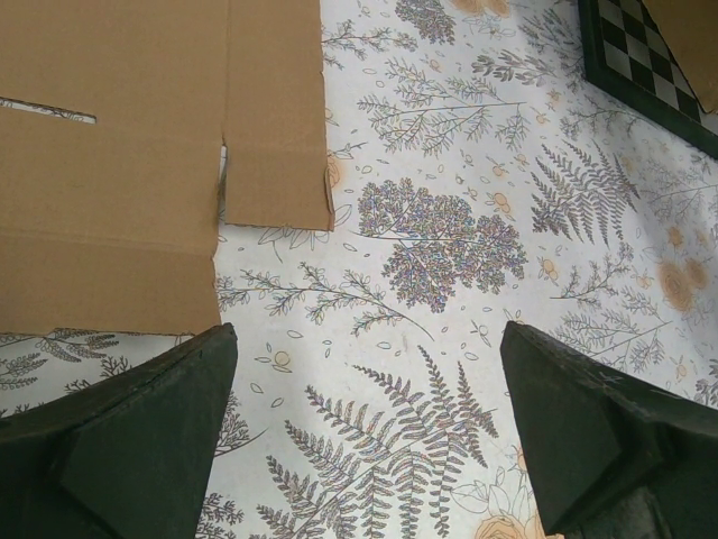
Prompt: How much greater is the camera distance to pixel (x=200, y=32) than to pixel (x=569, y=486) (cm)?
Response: Roughly 18.8 centimeters.

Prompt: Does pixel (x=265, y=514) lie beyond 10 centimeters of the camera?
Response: Yep.

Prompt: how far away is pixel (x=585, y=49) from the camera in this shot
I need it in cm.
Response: Roughly 46.9 centimeters.

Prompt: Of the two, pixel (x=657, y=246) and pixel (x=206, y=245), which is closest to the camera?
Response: Pixel (x=206, y=245).

